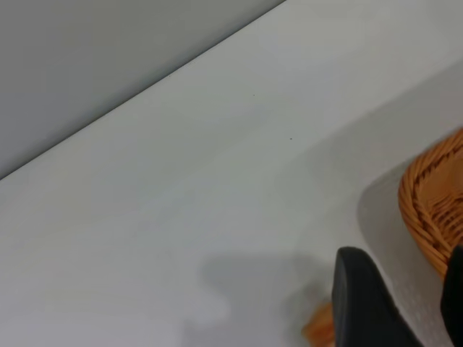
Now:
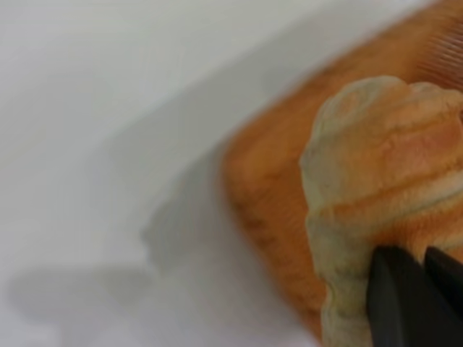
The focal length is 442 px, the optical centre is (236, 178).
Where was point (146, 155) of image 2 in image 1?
[340, 174]
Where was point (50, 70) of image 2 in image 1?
[270, 99]
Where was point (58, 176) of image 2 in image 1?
[268, 185]
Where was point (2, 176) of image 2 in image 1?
[228, 181]
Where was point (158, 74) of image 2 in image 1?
[359, 102]
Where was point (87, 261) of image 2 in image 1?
[284, 257]
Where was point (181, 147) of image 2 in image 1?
[374, 169]
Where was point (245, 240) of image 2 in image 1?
[429, 263]
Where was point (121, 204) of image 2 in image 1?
[315, 214]
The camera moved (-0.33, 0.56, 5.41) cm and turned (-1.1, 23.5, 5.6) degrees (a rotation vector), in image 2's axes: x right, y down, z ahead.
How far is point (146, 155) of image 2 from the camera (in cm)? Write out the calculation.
Same point in image 1: (340, 174)
Lens distortion: small
Corrected for the turn = (340, 174) rotated by (1.1, -23.5, -5.6) degrees = (155, 164)
Disparity in x = 155 - 146 = 9 px, too small to triangulate
Estimated depth ≈ 35.3 cm
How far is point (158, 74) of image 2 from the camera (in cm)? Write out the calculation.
Same point in image 1: (359, 102)
Lens distortion: small
Corrected for the turn = (359, 102) rotated by (1.1, -23.5, -5.6) degrees = (166, 93)
Disparity in y = 93 - 74 = 19 px
Pixels from centre = 93 - 178 = -85 px
Depth = (focal length × move down - pixels from centre × move ahead) / disparity = (442 × 0.56 - (-85) × 5.41) / 19 = (247.52 - (-459.85)) / 19 = 707.37 / 19 = 37.2 cm
